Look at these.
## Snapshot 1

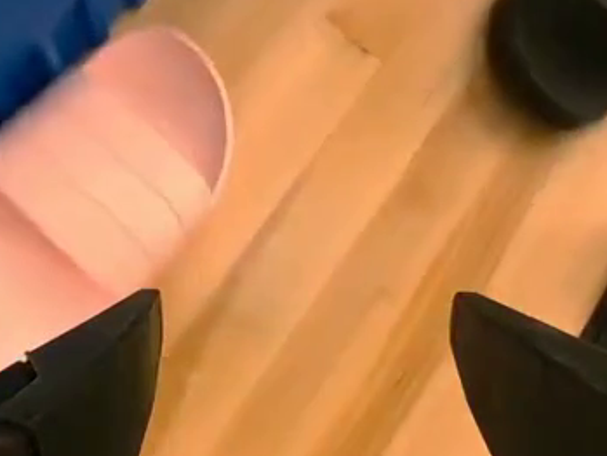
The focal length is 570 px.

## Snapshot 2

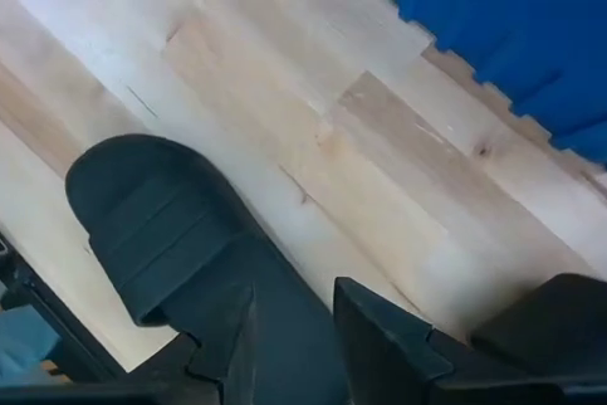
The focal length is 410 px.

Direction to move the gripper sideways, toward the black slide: left.
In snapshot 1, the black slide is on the right.
